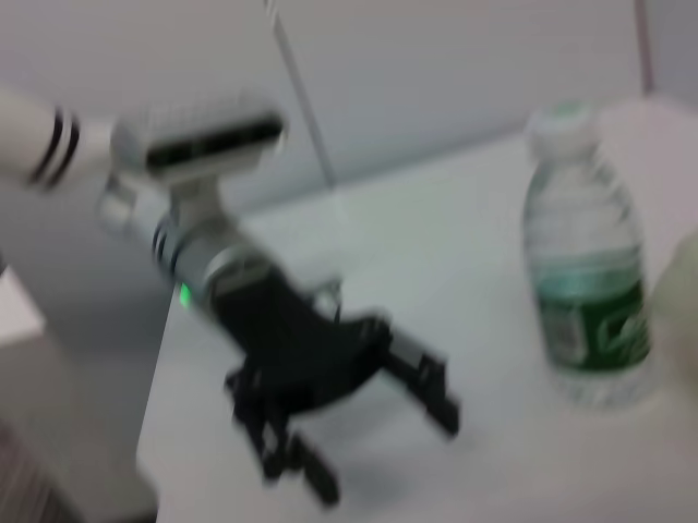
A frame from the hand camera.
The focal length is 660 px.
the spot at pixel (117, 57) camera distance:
28.7 inches
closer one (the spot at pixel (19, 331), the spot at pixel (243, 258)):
The spot at pixel (243, 258)
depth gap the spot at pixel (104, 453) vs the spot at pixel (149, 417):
33.8 inches
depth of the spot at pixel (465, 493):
14.1 inches
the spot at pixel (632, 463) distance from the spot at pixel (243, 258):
9.0 inches
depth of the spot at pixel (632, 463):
13.6 inches
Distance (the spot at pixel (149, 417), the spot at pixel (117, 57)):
16.9 inches
